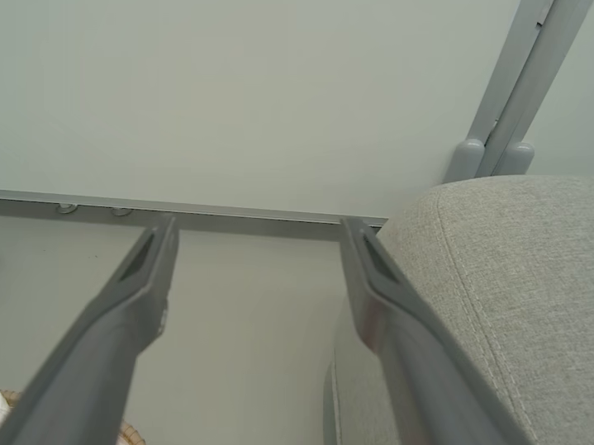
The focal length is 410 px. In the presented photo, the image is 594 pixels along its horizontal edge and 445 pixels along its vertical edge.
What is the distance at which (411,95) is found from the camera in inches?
22.08

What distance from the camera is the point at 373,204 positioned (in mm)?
686

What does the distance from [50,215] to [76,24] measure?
1.299 ft

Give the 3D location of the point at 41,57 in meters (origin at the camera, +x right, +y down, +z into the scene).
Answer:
(-0.347, -0.225, 0.495)

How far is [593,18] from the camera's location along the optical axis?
0.503 meters

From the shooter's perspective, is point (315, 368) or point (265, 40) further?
point (315, 368)

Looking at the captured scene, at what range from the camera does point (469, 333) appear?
247 mm

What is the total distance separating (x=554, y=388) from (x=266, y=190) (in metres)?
0.498

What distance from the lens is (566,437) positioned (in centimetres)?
19.5

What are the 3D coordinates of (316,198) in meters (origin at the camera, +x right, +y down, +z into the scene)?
(0.030, -0.040, 0.673)

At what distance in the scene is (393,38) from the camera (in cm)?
51.0

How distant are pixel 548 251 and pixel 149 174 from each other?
541mm

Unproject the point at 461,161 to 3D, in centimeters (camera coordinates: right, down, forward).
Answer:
(23.8, -9.0, 61.9)

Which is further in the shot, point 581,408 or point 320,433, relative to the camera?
point 320,433

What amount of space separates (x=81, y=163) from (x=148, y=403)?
0.377 meters

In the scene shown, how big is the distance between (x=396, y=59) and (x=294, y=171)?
0.215 metres

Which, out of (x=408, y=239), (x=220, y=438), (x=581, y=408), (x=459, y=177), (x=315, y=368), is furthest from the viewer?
(x=459, y=177)

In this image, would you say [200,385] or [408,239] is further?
[200,385]

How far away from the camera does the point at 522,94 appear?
1.863 ft

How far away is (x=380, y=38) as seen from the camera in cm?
50.9

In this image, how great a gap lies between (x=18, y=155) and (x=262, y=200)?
40.6 centimetres

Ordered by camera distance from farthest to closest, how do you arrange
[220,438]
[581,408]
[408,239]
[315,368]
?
[315,368] → [220,438] → [408,239] → [581,408]

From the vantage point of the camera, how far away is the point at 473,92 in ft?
1.843
